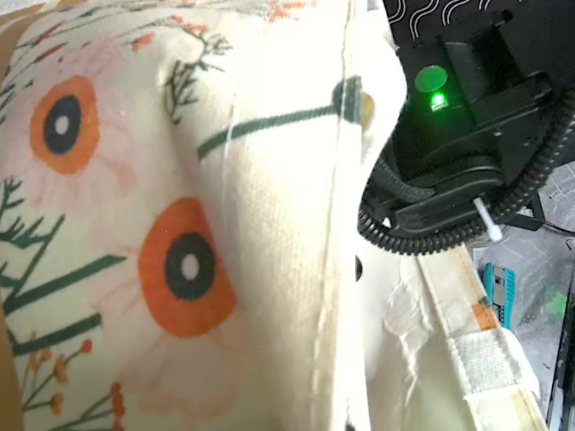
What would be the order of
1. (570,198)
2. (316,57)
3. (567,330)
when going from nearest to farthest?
(316,57), (567,330), (570,198)

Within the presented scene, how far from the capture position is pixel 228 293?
0.354 ft

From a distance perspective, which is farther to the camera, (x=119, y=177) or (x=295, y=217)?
(x=119, y=177)

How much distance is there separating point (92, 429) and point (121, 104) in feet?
0.223

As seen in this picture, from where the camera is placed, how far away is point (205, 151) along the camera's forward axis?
0.105 m

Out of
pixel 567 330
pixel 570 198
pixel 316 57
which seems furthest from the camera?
pixel 570 198

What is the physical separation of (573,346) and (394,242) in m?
0.363

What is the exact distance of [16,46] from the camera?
144 mm

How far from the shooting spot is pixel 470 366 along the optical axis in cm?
26.7

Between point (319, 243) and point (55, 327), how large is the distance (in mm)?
68

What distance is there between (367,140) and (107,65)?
0.066 metres

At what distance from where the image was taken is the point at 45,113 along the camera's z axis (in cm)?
12.9

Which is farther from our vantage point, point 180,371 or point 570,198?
point 570,198

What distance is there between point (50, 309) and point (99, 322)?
0.014 metres

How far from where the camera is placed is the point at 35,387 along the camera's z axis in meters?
0.120

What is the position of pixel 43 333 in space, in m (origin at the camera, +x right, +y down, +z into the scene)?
(-0.055, 0.025, 0.121)

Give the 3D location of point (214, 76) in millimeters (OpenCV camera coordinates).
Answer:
(-16, -29, 108)

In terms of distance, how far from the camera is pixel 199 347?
109 mm

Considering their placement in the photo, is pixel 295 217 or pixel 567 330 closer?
pixel 295 217

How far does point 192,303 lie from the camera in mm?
110

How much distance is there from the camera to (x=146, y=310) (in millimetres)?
113

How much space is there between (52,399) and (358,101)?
91mm

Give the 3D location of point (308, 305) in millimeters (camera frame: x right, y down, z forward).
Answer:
(4, 15, 89)
